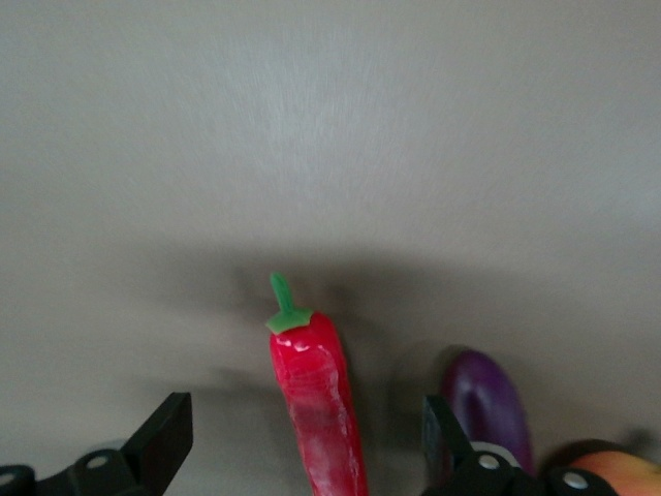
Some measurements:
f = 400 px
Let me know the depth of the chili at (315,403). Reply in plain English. Measured from the camera, the chili at (315,403) is 17.2 centimetres away.
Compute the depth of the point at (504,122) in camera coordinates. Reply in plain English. The point at (504,122) has a depth from the camera of 18.3 centimetres.
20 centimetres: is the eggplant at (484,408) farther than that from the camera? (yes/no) No.
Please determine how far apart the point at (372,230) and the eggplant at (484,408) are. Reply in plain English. The distance from the point at (372,230) to the eggplant at (484,408) is 9.2 centimetres.
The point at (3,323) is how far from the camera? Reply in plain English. Along the camera's viewing axis, the point at (3,323) is 19.0 centimetres out.
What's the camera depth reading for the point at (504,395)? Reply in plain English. The point at (504,395) appears at a camera distance of 17.5 centimetres.
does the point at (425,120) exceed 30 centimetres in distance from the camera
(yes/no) No.
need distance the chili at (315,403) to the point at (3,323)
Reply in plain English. In the real scene, the chili at (315,403) and the point at (3,323) are separated by 15.4 centimetres, point to point.
